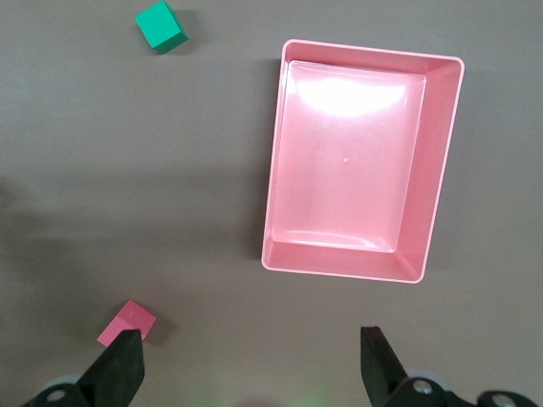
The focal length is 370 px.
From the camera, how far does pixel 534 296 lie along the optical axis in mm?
663

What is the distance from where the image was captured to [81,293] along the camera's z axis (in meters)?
0.69

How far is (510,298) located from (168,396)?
677 mm

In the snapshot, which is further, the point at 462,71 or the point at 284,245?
the point at 284,245

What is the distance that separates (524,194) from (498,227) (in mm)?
70

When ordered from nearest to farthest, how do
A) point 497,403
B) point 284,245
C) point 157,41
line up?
point 497,403 → point 157,41 → point 284,245

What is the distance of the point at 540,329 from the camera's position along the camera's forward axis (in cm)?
67.9

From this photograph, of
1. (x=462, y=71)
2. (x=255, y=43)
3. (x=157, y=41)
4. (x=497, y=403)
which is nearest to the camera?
(x=497, y=403)

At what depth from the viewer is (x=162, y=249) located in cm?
66.1

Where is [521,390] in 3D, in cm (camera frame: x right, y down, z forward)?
(48.7, 36.4, 71.1)

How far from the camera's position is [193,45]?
0.58m

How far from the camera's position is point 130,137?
61.4 centimetres

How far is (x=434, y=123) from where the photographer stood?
0.55m

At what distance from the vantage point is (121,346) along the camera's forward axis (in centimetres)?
13.3

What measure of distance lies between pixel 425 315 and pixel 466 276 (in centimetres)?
10.3

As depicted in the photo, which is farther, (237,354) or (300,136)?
(237,354)

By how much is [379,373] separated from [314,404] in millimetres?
702

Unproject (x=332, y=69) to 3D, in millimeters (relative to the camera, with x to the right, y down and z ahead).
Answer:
(96, -212, 578)

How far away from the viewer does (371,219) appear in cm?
63.7

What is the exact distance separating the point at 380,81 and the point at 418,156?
135mm

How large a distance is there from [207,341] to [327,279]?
256 mm

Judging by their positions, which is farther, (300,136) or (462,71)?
(300,136)

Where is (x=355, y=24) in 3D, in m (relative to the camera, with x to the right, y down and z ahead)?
(0.129, -0.277, 0.562)
